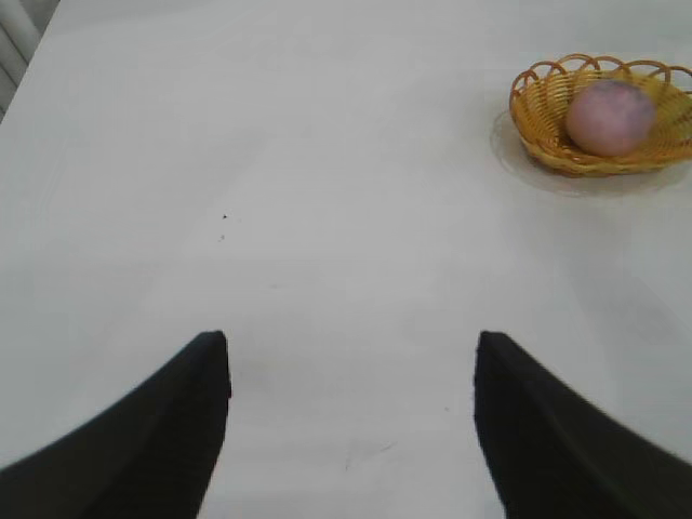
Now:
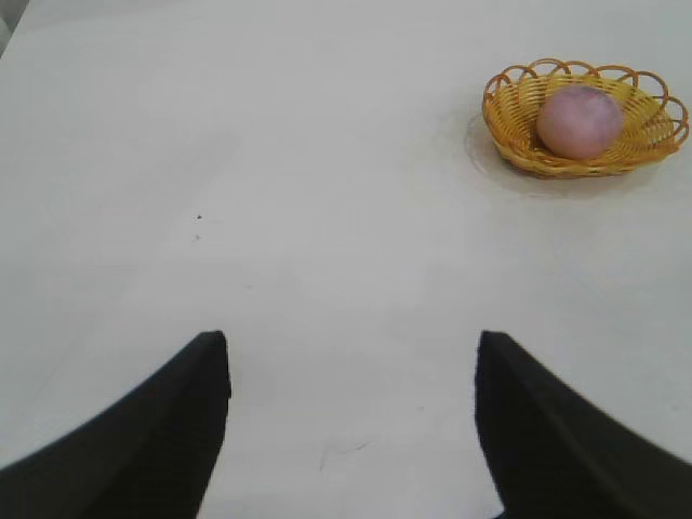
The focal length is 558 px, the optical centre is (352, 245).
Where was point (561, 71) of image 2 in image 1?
[590, 67]
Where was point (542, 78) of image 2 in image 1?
[570, 74]
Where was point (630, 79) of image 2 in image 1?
[662, 74]
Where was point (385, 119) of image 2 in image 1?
[409, 117]
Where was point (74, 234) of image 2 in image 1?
[101, 233]
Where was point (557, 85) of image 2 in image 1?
[586, 82]
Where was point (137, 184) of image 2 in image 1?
[163, 184]
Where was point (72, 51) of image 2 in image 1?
[100, 53]
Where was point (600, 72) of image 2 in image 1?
[631, 68]
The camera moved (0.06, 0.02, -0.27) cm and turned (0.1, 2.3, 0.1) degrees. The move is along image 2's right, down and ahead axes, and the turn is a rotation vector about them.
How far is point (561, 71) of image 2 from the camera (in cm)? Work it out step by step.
In image 1: (590, 67)
Lens distortion: small
With the camera's turn undone = (590, 67) rotated by (-0.1, -2.3, -0.1) degrees = (564, 71)
Shift in x = 564 - 561 = 3 px, too small to triangulate
Depth ≈ 48.6 cm
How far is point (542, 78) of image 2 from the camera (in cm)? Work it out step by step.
In image 1: (570, 74)
Lens distortion: small
With the camera's turn undone = (570, 74) rotated by (-0.1, -2.3, -0.1) degrees = (544, 77)
Shift in x = 544 - 542 = 2 px, too small to triangulate
Depth ≈ 45.7 cm
